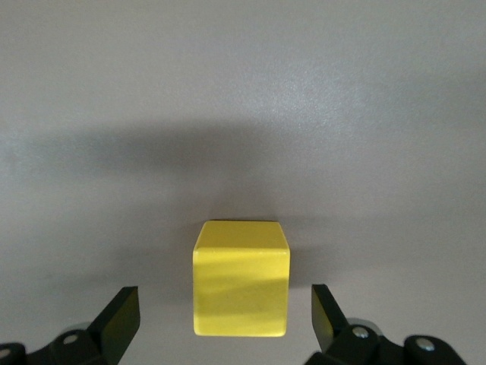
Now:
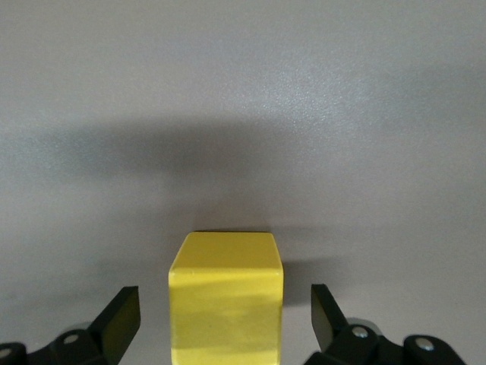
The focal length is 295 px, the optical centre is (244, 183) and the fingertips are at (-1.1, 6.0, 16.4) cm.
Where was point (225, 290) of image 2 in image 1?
[241, 266]
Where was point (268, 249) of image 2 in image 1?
[276, 234]
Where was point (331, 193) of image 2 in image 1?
[331, 187]
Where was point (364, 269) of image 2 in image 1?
[360, 255]
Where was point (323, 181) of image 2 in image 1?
[324, 177]
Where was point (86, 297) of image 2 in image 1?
[114, 278]
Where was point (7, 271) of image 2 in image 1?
[44, 255]
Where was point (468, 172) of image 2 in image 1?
[452, 170]
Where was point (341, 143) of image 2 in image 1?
[340, 143]
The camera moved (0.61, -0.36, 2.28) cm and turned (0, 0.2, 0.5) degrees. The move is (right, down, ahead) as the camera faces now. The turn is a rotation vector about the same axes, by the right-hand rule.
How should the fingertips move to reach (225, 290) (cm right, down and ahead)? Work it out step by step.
Match in image 1: (241, 266)
Lens distortion: small
Corrected for the turn = (241, 266) rotated by (0, -0.2, -0.5) degrees = (241, 266)
Shift in y = 266 − 290 = -24 px
Pixels from centre = 266 − 183 = 83 px
Depth = (focal length × move down − pixels from centre × move ahead) ÷ shift = (295 × (-0.36) − 83 × 2.28) ÷ (-24) = (-106.2 − 189.24) ÷ (-24) = -295.44 ÷ (-24) = 12.3 cm
Right of the camera = (x − centre x) × depth ÷ focal length = (225 − 244) × 12.3 ÷ 295 = -0.8 cm
Down from the camera = (y − centre y) × depth ÷ focal length = (290 − 183) × 12.3 ÷ 295 = 4.5 cm
Offset = (right, down, depth) − fingertips = (-0.8, 4.5, 12.3) − (-1.1, 6.0, 16.4) = (0.3, -1.5, -4.1) cm
Between the fingers? no
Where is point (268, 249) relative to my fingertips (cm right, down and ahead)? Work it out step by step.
Match in image 1: (276, 234)
Lens distortion: small
Corrected for the turn = (276, 234) rotated by (0, -0.2, -0.5) degrees = (275, 234)
Shift in y = 234 − 249 = -15 px
Pixels from centre = 234 − 183 = 51 px
Depth = (focal length × move down − pixels from centre × move ahead) ÷ shift = (295 × (-0.36) − 51 × 2.28) ÷ (-15) = (-106.2 − 116.28) ÷ (-15) = -222.48 ÷ (-15) = 14.8 cm
Right of the camera = (x − centre x) × depth ÷ focal length = (268 − 244) × 14.8 ÷ 295 = 1.2 cm
Down from the camera = (y − centre y) × depth ÷ focal length = (249 − 183) × 14.8 ÷ 295 = 3.3 cm
Offset = (right, down, depth) − fingertips = (1.2, 3.3, 14.8) − (-1.1, 6.0, 16.4) = (2.3, -2.7, -1.6) cm
Between the fingers? no
